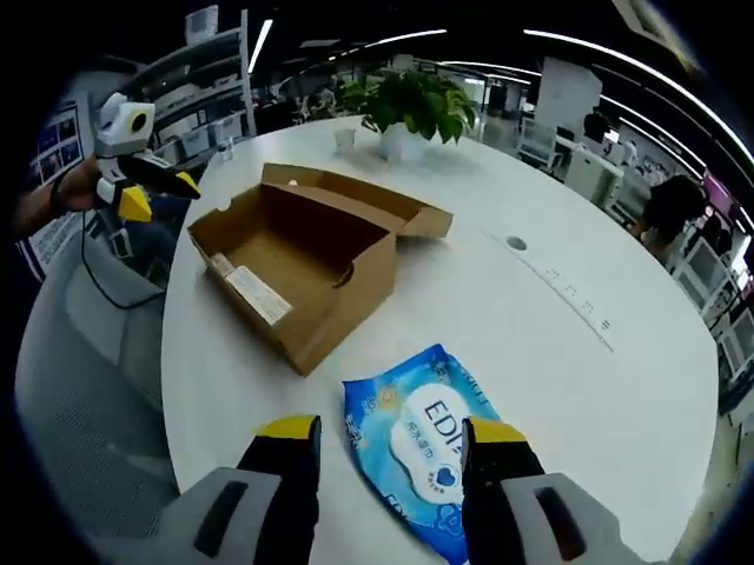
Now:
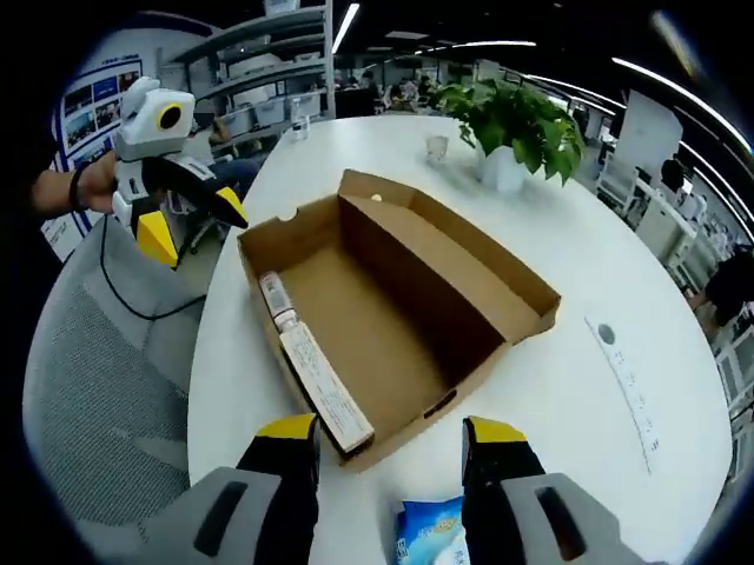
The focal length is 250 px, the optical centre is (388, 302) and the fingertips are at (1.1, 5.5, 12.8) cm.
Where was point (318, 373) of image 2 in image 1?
[256, 289]
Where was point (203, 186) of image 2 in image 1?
[164, 173]
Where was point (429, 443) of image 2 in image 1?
[357, 341]
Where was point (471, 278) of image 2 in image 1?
[372, 214]
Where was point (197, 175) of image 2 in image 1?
[159, 166]
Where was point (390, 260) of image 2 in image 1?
[306, 223]
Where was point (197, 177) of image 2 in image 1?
[159, 167]
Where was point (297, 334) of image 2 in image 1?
[238, 272]
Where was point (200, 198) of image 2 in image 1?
[163, 182]
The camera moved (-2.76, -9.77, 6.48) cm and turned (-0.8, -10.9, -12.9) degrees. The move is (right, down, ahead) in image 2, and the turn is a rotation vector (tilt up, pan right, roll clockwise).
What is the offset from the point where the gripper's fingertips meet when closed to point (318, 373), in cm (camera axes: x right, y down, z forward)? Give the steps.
Same point in image 1: (256, 289)
Lens distortion: too large to triangulate
Depth: about 18.5 cm
Right of the camera: about -5.5 cm
Down from the camera: about 5.6 cm
Offset = (right, down, depth) - fingertips = (-5.5, 5.6, 18.5) - (1.1, 5.5, 12.8) = (-6.6, 0.1, 5.7) cm
Between the fingers? no
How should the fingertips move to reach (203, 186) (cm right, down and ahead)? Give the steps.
Same point in image 1: (164, 173)
Lens distortion: too large to triangulate
Depth: about 16.4 cm
Right of the camera: about -17.0 cm
Down from the camera: about -10.7 cm
Offset = (right, down, depth) - fingertips = (-17.0, -10.7, 16.4) - (1.1, 5.5, 12.8) = (-18.1, -16.2, 3.6) cm
Between the fingers? no
